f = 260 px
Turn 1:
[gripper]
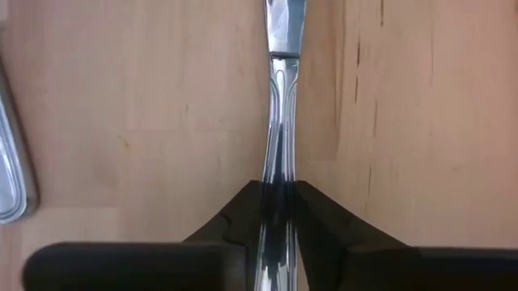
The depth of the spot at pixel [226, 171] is 9 cm.
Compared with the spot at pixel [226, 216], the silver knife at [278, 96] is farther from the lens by 2 cm.
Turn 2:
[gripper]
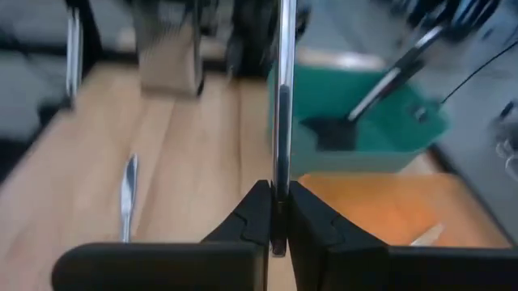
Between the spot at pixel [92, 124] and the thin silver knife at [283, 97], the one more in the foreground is the thin silver knife at [283, 97].
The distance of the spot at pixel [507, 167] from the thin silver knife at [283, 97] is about 246 cm.
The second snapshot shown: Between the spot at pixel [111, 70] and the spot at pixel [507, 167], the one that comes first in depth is the spot at pixel [111, 70].
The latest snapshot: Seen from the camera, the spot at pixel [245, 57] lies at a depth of 60 cm.
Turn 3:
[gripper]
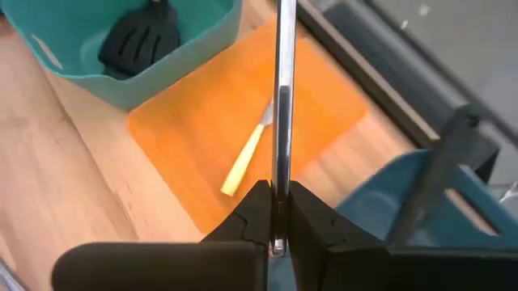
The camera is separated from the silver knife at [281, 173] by 9 cm.
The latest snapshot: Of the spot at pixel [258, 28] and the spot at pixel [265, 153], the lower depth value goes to the spot at pixel [265, 153].
